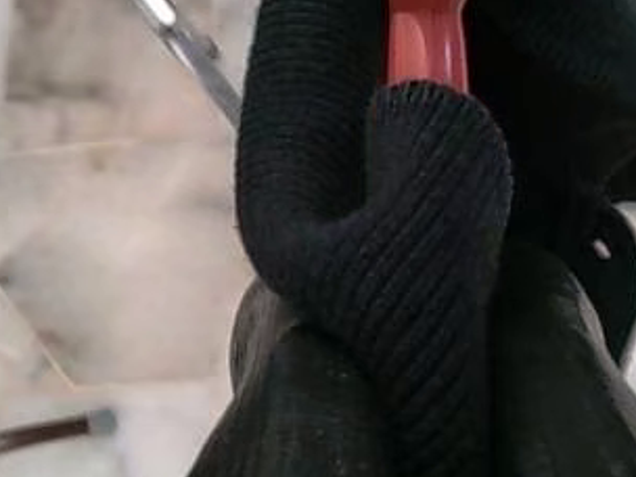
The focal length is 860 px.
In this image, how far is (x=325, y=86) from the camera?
8.4 centimetres

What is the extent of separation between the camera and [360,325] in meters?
0.066

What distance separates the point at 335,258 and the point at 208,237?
0.887 meters

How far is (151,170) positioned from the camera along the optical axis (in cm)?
100.9

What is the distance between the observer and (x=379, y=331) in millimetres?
65

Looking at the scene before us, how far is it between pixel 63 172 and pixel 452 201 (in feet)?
3.407

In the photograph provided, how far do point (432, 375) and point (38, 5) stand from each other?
1.242m

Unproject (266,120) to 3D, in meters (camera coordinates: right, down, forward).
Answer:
(-0.005, -0.012, 0.086)

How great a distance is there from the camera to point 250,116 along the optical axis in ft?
0.302

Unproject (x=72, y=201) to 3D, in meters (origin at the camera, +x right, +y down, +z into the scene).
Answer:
(-0.293, -0.043, 1.026)

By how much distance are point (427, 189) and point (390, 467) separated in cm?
2.1

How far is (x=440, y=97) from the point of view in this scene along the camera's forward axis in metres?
0.069

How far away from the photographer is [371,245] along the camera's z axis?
6.4 cm

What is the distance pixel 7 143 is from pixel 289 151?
109.8 centimetres

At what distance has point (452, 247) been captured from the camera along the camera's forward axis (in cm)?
6.3

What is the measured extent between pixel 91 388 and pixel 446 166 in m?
0.898

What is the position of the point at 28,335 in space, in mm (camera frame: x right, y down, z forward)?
(-325, 110, 964)

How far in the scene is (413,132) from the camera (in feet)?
0.223
